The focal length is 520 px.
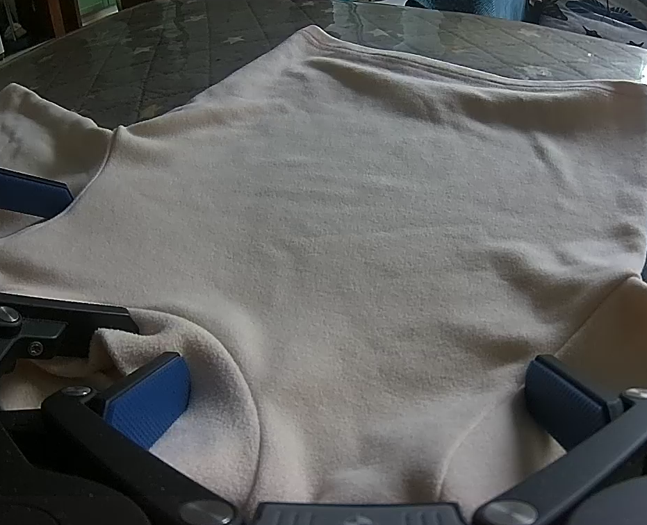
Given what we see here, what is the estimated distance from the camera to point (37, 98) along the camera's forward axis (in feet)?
1.196

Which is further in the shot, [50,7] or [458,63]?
[50,7]

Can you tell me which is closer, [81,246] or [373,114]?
[81,246]

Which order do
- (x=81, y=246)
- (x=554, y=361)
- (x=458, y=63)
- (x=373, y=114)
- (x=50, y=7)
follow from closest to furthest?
(x=554, y=361), (x=81, y=246), (x=373, y=114), (x=458, y=63), (x=50, y=7)

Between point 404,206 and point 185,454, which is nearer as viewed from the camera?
point 185,454

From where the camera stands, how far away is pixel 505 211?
22.6 centimetres

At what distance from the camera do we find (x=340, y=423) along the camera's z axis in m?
0.148

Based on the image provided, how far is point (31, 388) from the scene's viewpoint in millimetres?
153

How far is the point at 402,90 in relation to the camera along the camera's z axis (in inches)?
12.76

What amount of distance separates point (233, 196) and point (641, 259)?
0.188 m

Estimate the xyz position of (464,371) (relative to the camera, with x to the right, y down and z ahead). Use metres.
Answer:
(0.045, 0.035, 0.160)

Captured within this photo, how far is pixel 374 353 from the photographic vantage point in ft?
0.558

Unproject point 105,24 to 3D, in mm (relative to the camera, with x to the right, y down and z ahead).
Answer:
(-305, -321, 611)

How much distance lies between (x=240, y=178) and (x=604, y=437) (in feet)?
0.720

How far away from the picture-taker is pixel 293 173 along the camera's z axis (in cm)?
26.2

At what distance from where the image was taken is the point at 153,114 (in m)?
0.335

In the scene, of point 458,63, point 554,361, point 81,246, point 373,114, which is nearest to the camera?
point 554,361

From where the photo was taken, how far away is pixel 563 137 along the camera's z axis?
27.4 cm

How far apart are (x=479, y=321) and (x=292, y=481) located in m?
0.088

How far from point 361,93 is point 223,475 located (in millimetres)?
271

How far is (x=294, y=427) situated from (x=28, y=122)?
0.331 meters

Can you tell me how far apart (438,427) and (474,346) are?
36 mm

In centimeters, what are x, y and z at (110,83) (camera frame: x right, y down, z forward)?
(-18.7, -15.2, 40.1)
